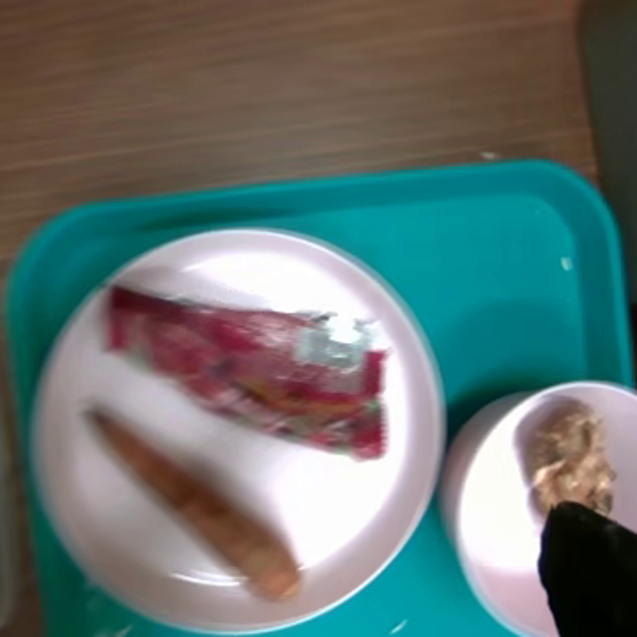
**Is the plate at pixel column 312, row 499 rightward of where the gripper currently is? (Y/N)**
Y

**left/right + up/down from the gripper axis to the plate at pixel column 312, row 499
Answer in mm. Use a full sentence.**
To line the gripper up with the plate at pixel column 312, row 499 in its own frame, it should move 21 millimeters right and 135 millimeters down.

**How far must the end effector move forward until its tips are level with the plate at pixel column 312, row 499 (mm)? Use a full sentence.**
Ignoring sideways offset, the plate at pixel column 312, row 499 is ahead of the fingertips along the tool axis by 148 millimeters.

